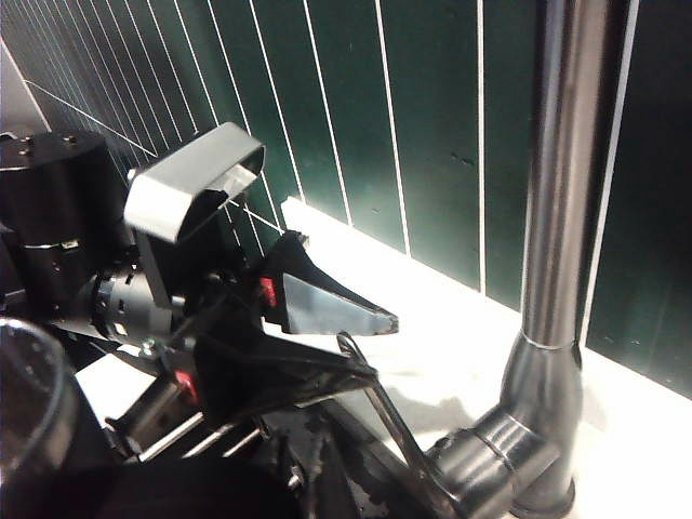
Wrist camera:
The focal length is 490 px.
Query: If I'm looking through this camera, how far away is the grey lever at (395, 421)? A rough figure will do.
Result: approximately 242 mm
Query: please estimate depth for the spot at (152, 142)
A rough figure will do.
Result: approximately 796 mm
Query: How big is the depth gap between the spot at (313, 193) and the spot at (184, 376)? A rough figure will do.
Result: approximately 273 mm
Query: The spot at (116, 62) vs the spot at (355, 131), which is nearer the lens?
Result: the spot at (355, 131)
